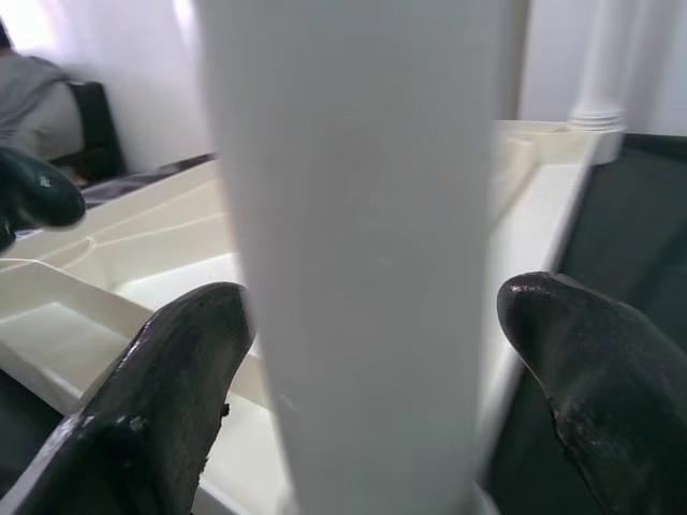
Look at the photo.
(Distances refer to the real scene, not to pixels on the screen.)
The estimated distance from the spot at pixel x=583, y=289 to the spot at pixel x=44, y=359 is twenty-one centimetres.
The distance of the spot at pixel x=11, y=328 from the spot at pixel x=218, y=422 is about nineteen centimetres.
The estimated depth of the spot at pixel x=11, y=328 from the camera is twenty-one centimetres.
Relative to the camera, the spot at pixel x=218, y=422 sits at a depth of eight centimetres.
